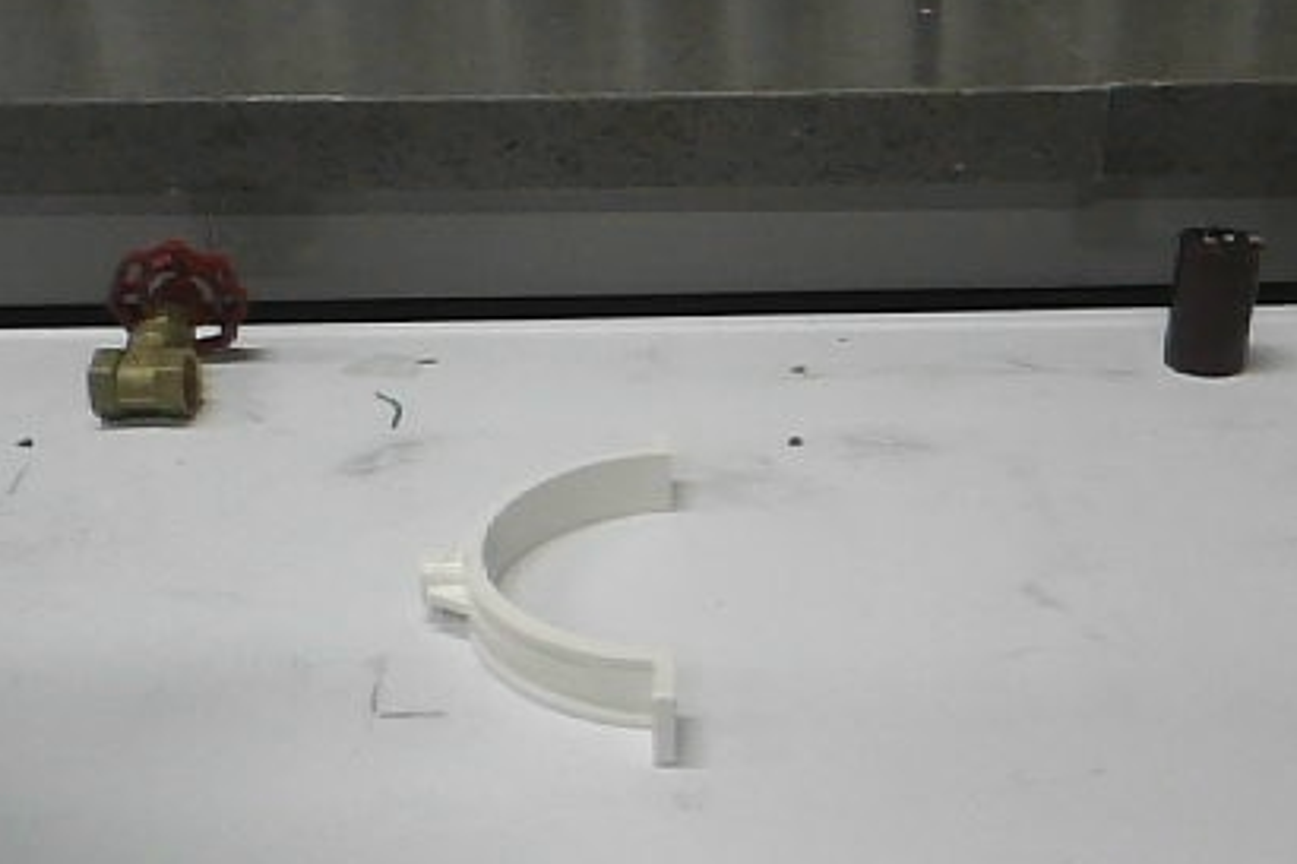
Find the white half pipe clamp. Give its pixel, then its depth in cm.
(570, 675), 39.9 cm
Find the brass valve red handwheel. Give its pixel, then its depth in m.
(166, 292), 0.602 m
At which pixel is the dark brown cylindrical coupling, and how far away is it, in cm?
(1213, 302), 57.7 cm
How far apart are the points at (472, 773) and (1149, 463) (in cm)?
26.6
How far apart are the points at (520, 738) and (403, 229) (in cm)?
31.7
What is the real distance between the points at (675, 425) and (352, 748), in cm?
21.0
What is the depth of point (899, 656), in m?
0.426
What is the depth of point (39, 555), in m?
0.483
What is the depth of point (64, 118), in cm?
62.1
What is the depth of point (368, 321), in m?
0.656
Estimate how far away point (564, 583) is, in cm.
46.6
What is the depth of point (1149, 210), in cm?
65.3
